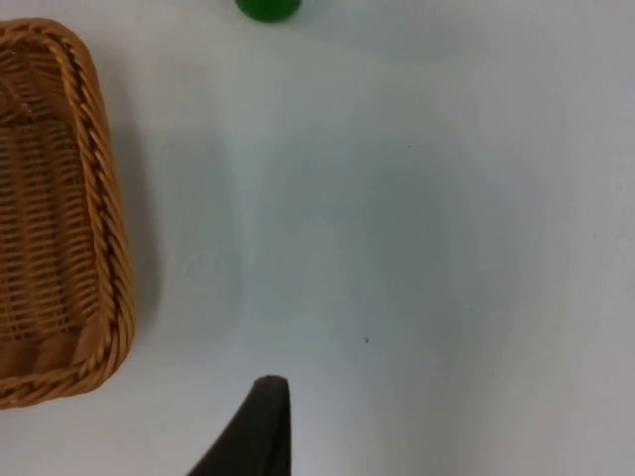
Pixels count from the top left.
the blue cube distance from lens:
not in frame
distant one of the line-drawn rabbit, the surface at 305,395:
not visible
